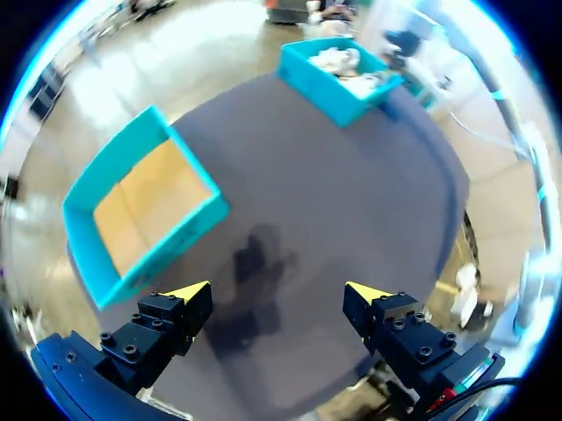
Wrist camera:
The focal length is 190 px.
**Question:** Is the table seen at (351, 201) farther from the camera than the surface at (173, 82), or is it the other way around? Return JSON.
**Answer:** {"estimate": "surface at (173, 82)"}

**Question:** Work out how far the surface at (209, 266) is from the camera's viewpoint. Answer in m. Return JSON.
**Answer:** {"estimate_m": 0.390}

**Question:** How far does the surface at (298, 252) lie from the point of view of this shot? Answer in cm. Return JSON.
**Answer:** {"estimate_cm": 42.4}

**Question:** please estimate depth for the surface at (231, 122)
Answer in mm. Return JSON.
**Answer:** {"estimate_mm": 462}

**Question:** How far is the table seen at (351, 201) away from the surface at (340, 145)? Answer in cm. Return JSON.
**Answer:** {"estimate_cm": 17.1}

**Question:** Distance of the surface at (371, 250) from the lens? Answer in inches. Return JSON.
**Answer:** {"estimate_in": 17.7}

